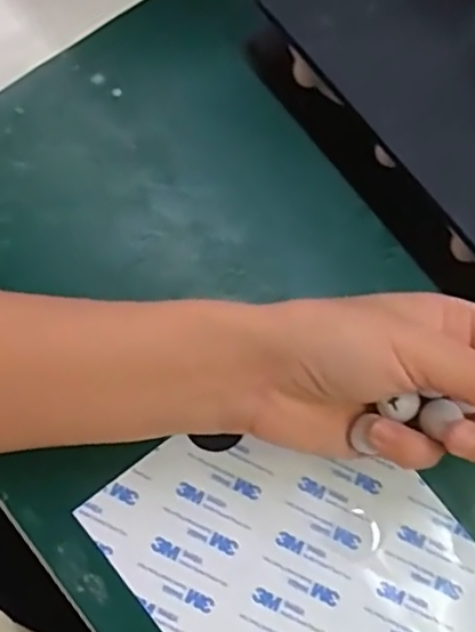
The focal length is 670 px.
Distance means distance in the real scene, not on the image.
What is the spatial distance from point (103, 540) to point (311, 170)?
21.6cm

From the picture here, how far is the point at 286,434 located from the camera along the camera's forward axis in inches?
10.46

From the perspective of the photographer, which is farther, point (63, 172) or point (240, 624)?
point (63, 172)

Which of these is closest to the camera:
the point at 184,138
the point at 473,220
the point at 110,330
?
the point at 110,330

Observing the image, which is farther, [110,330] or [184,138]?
[184,138]

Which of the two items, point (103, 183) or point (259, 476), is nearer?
point (259, 476)

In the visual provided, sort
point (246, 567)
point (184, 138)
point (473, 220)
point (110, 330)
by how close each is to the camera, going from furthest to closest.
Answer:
point (184, 138), point (473, 220), point (246, 567), point (110, 330)

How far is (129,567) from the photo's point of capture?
0.29m

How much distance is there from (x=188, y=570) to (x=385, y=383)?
127 mm

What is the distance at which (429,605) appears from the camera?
0.29 meters

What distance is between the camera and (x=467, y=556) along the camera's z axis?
0.987 ft

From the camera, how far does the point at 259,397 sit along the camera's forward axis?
256mm

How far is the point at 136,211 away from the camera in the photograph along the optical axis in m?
0.35

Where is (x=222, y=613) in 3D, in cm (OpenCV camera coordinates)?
(-0.7, 13.3, 28.5)

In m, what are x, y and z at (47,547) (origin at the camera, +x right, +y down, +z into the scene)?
(-0.087, 0.105, 0.292)

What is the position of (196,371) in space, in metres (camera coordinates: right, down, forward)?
(-0.015, 0.022, 0.253)

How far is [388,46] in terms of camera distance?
0.35 metres

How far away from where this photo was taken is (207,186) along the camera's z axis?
0.36m

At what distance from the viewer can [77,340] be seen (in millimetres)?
258

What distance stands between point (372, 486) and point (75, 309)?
0.16 metres

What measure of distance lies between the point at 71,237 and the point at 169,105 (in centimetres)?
9.1

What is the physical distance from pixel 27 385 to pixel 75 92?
0.607ft

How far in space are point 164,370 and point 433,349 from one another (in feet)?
0.32
